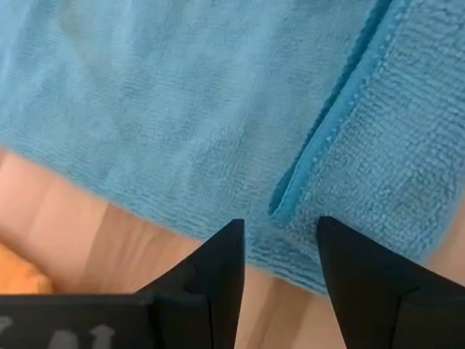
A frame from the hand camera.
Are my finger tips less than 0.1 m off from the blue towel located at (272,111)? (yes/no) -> Yes.
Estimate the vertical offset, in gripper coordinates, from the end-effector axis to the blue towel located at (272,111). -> Up 0.035 m.
